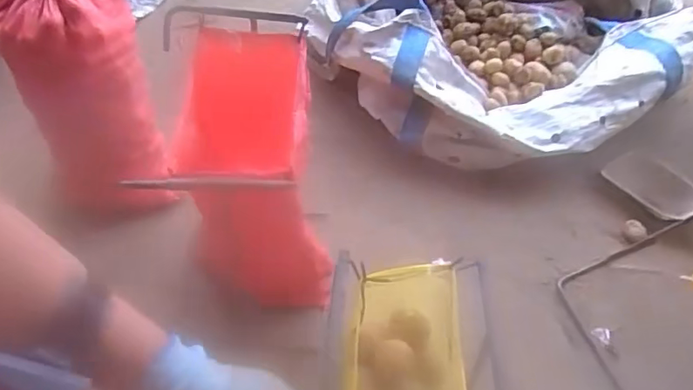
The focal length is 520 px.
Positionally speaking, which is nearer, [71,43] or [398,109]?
[71,43]

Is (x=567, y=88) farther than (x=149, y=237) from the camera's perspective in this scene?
Yes

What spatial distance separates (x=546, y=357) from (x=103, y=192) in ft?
4.048

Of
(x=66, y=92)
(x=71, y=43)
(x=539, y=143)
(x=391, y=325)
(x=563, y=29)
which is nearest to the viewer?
(x=391, y=325)

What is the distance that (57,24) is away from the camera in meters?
0.974

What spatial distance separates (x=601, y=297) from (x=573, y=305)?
72 mm

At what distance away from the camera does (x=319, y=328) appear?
4.326 feet

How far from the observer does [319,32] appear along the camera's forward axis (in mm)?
1618

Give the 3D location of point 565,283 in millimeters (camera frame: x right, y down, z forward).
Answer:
(561, 226, 1420)

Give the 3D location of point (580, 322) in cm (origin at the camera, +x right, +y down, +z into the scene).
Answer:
(58.1, 31.8, 138.5)

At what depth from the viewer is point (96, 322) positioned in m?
0.364

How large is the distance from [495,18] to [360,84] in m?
0.565

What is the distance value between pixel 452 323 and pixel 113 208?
1.006 meters

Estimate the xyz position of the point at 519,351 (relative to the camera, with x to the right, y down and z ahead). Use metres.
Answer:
(0.448, 0.408, 1.436)

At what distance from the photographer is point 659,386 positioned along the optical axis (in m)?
1.280

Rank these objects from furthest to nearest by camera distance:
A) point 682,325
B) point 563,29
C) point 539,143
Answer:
point 563,29
point 539,143
point 682,325

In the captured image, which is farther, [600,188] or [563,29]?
[563,29]

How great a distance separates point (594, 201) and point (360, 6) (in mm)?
869

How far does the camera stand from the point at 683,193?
57.83 inches

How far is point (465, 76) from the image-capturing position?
5.146 ft

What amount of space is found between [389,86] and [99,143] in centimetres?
81.6

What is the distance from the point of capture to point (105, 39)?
1045 mm

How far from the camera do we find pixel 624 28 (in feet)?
5.639
